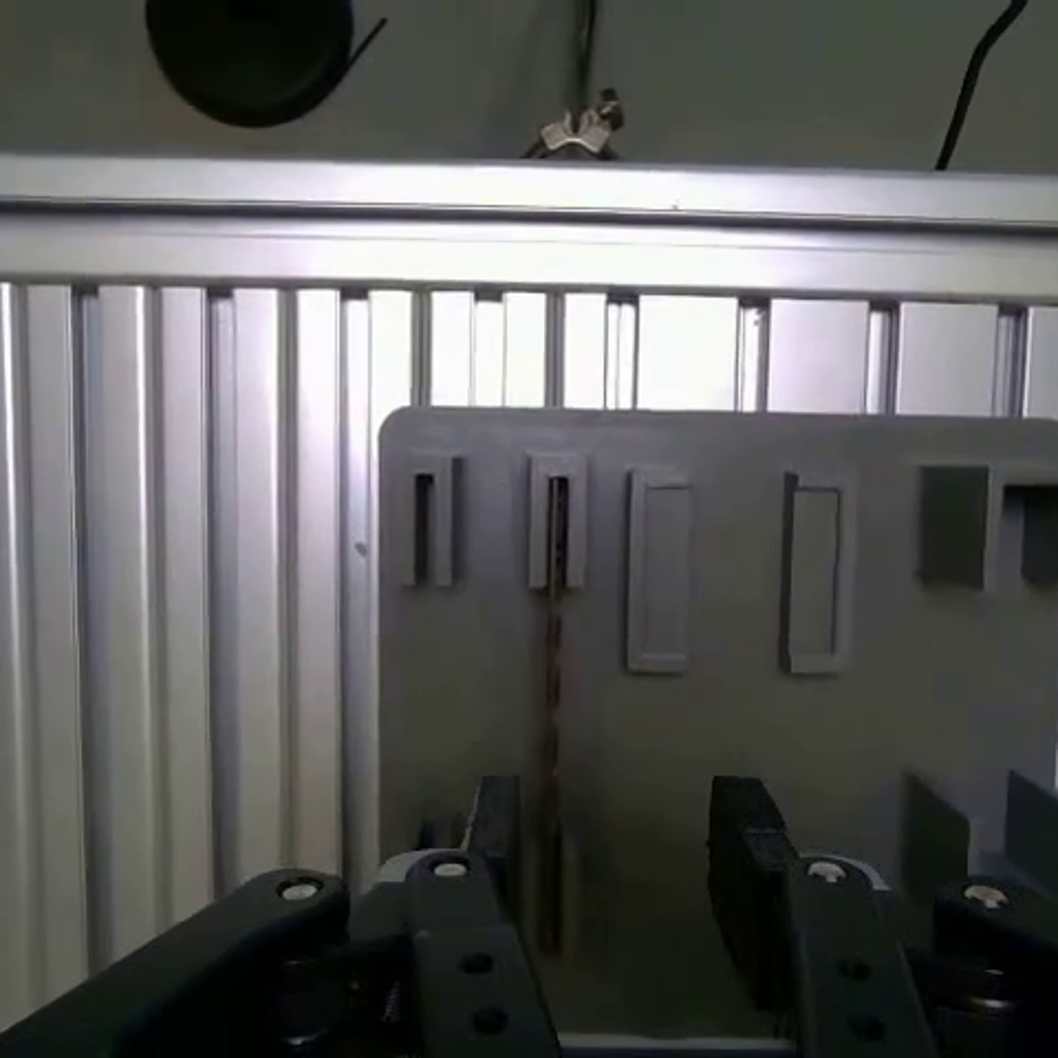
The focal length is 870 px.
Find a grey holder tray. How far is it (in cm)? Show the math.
Location: (816, 600)
Opposite edges: (379, 719), (1055, 727)
Apparent size = √((1055 - 379)² + (727 - 719)²) = 676 px
True size ≈ 20.5 cm
Depth = focal length · true size / apparent size = 870 · 20.5 / 676 = 26.4 cm
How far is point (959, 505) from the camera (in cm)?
23.3
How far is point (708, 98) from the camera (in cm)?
102.3
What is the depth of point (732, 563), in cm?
25.5
